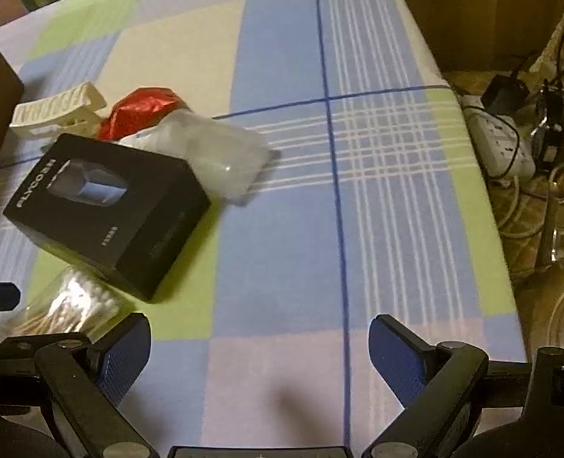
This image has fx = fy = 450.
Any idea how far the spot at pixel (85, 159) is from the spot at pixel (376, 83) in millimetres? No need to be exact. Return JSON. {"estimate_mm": 216}
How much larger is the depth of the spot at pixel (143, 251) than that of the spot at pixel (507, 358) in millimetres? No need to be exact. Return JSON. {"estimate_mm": 45}
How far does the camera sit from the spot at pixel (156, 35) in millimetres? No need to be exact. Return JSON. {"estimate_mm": 426}
